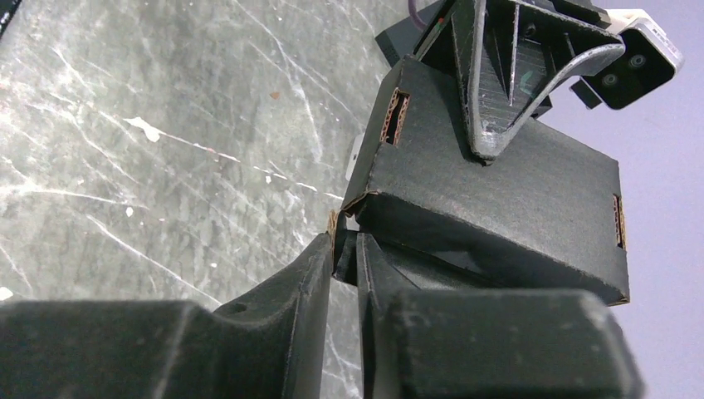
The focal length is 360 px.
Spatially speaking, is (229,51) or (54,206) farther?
(229,51)

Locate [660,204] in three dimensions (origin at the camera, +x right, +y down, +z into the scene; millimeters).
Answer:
(412, 9, 486)

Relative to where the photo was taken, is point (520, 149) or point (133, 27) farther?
point (133, 27)

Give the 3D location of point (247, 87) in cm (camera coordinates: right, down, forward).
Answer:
(-12.9, -12.8, 41.9)

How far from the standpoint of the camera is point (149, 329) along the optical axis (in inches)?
1.26

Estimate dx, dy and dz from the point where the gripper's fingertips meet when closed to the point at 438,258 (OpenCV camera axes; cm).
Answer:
(4.1, 0.8, 0.9)

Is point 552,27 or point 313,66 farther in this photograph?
point 313,66

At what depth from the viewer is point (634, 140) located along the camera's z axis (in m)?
0.536

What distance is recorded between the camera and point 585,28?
0.187 m

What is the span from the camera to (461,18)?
0.594 ft

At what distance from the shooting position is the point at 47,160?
0.312 metres

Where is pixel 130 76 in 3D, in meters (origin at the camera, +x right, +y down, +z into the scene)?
(-0.226, -0.120, 0.354)

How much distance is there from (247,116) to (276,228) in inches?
5.22

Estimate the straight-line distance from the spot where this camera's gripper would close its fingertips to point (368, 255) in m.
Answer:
0.035

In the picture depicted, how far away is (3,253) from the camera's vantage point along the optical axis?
0.291 m

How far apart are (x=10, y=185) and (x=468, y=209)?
36.7cm

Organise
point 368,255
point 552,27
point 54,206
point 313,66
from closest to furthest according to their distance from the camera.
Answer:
point 368,255 → point 552,27 → point 54,206 → point 313,66

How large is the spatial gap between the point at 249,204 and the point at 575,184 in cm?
32.6

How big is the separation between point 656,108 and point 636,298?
0.279 meters

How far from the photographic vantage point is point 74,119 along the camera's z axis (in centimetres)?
32.6

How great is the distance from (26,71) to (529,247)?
0.416 meters

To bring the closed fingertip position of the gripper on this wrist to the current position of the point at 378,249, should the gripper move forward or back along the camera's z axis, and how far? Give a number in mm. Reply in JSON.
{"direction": "back", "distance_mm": 30}

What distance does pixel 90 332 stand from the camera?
0.032 m

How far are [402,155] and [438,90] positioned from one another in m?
0.044

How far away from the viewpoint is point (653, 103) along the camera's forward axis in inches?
20.90

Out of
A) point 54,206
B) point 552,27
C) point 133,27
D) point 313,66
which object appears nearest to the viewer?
point 552,27

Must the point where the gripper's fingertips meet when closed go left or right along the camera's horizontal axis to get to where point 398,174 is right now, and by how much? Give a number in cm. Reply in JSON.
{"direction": "right", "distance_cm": 2.2}
